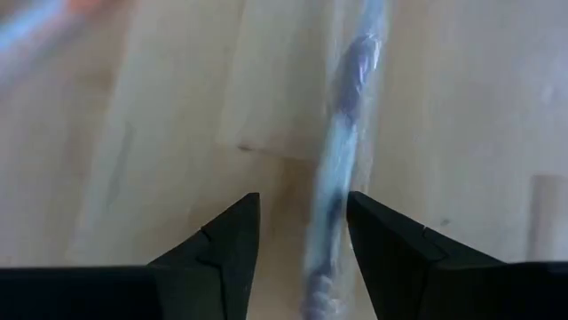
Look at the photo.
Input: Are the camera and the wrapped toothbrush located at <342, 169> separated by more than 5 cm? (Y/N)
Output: Y
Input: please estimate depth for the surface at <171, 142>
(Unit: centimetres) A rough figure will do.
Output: 12 cm, roughly.
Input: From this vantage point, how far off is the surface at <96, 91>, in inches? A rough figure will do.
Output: The depth is 5 in.
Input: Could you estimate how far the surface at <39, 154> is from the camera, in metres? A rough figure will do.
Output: The surface at <39, 154> sits about 0.11 m away.
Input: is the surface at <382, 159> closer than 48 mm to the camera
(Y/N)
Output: N
